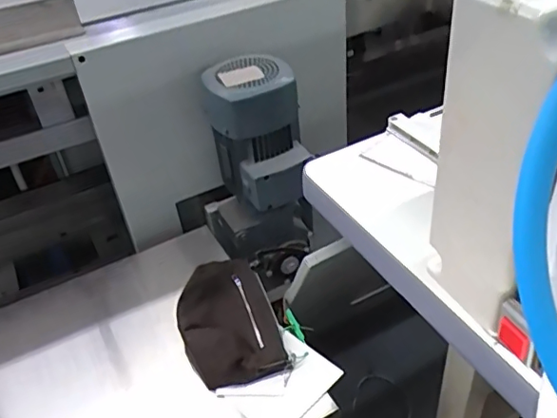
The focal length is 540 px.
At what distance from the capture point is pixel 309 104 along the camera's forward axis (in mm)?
1166

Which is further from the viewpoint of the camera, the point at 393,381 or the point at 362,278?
the point at 393,381

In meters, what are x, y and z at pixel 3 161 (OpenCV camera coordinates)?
(-0.473, -0.081, 0.930)

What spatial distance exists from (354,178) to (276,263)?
1.212ft

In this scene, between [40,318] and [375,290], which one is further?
[375,290]

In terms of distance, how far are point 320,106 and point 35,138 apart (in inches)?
22.85

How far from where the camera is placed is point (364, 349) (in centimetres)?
134.3

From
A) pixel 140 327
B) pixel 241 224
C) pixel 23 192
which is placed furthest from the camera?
pixel 23 192

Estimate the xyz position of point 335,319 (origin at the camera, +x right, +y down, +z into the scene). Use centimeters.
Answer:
(13.4, 26.2, 128.0)

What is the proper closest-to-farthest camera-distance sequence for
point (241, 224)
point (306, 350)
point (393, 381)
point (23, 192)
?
point (306, 350), point (241, 224), point (393, 381), point (23, 192)

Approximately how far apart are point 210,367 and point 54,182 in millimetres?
996

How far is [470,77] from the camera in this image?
177 millimetres

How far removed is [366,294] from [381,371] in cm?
23.2

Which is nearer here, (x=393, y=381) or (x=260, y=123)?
(x=260, y=123)

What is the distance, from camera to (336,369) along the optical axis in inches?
29.87

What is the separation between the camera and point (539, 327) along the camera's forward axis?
14.6 centimetres

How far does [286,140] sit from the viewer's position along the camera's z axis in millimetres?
921

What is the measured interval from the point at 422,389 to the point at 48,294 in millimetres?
851

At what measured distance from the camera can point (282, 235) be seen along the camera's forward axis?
1.099 meters

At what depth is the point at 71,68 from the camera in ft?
2.895

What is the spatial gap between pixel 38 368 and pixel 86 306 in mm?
130

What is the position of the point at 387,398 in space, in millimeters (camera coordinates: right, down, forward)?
(250, 435, 1240)

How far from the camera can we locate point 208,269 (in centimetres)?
87.6
